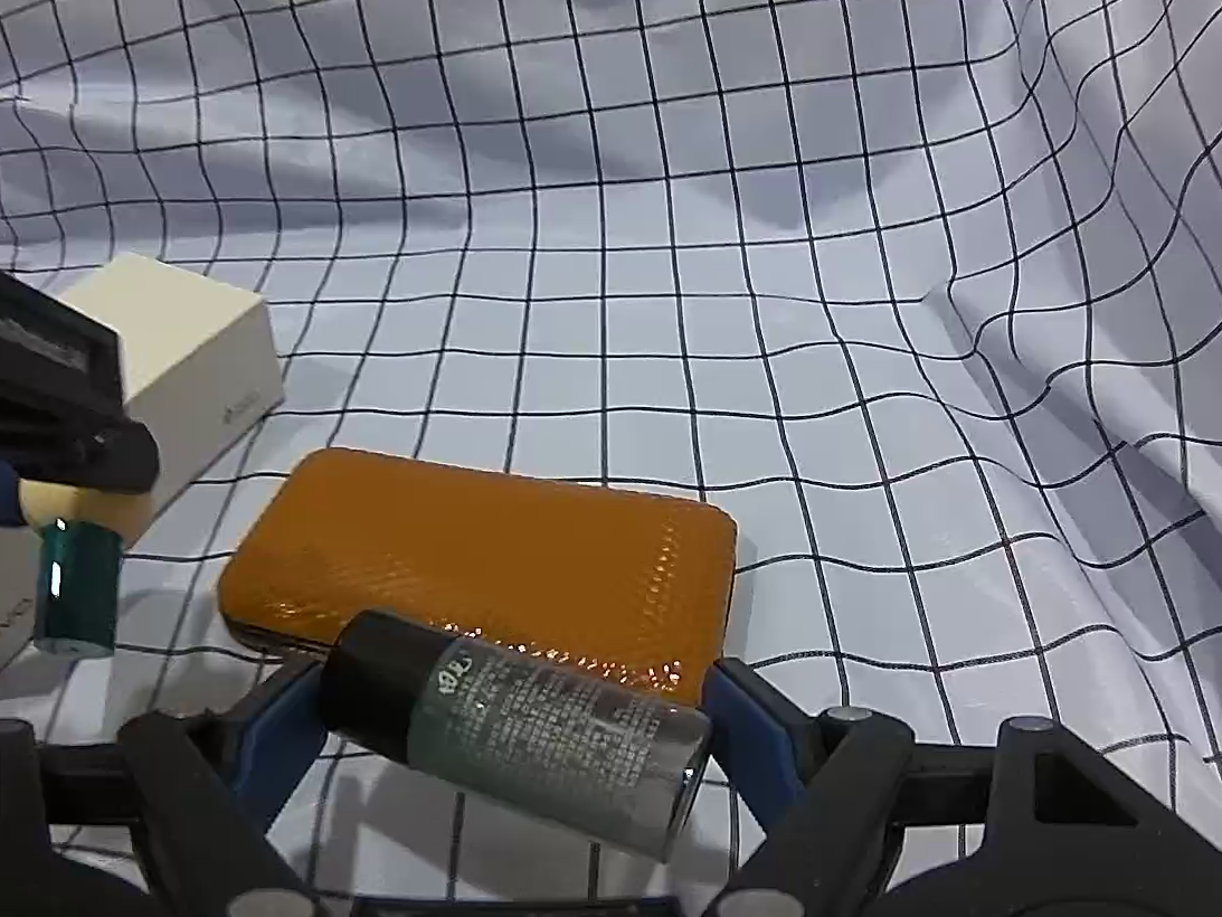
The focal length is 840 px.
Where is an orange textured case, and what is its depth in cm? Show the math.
Position in the image: (613, 583)
Edges: (244, 541), (728, 602)
Apparent size = sqrt((728 - 244)**2 + (602 - 541)**2) = 488 px
Actual size ~ 15.1 cm
Depth = focal length * actual size / apparent size = 840 * 15.1 / 488 = 26.0 cm
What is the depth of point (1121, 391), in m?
0.232
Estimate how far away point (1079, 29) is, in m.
0.261
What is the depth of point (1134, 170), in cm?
23.0
